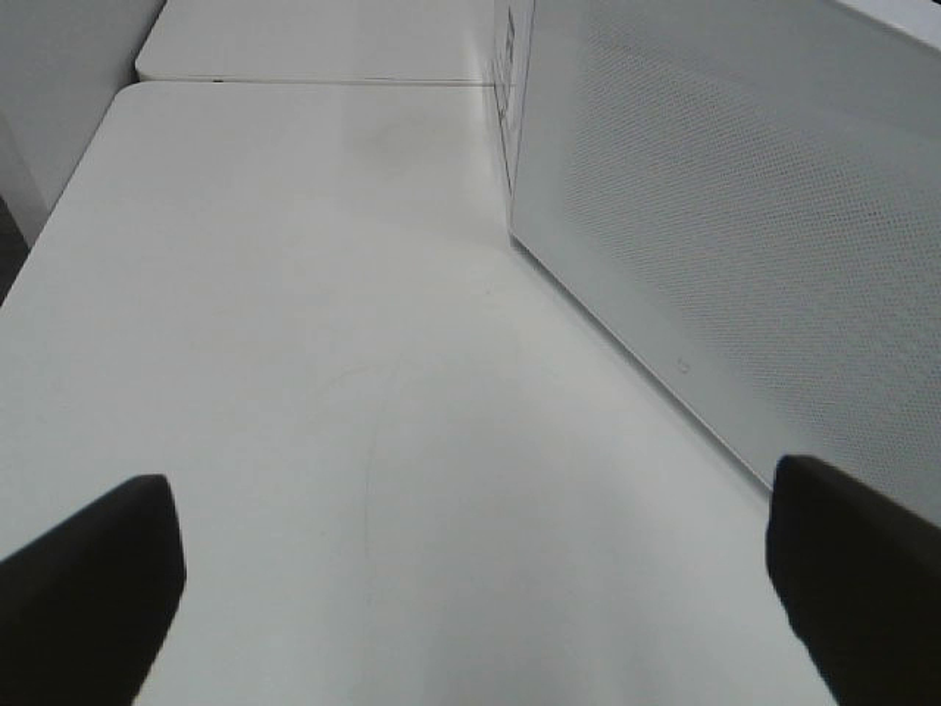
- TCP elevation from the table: 10.0 inches
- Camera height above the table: 14.4 inches
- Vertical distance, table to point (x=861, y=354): 5.1 inches
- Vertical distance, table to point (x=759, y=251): 5.5 inches
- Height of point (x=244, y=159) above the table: 0.0 inches
